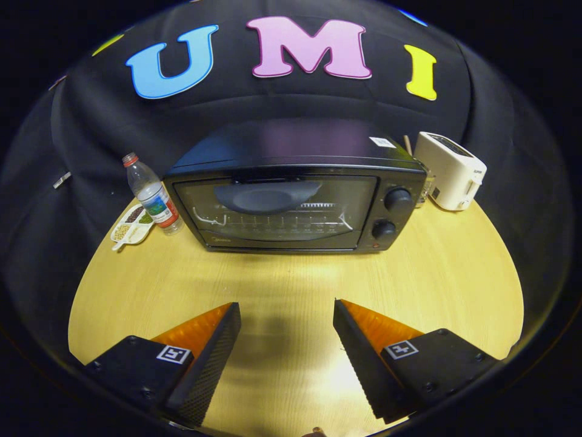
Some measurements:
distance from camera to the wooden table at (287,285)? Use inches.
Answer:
That's 10.9 in.
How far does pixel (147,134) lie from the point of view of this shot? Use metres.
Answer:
Estimated at 0.544 m.
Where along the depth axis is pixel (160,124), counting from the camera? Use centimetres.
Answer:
53.0 cm from the camera.
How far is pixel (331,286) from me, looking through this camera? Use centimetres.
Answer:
It's roughly 27.4 cm from the lens.
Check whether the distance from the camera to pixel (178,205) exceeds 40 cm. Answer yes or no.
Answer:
No.
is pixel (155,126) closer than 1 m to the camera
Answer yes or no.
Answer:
Yes.
